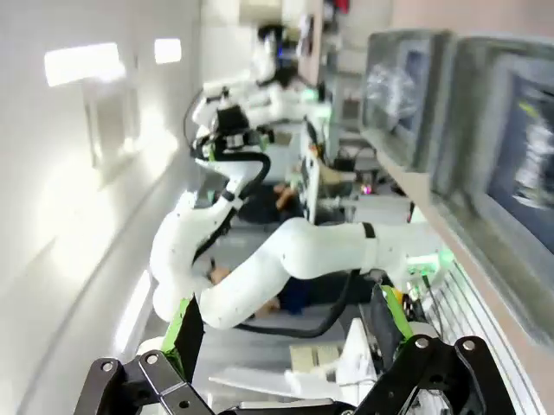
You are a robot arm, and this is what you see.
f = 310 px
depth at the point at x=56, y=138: 1.77 metres
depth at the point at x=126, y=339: 2.80 metres
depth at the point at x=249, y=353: 3.22 metres
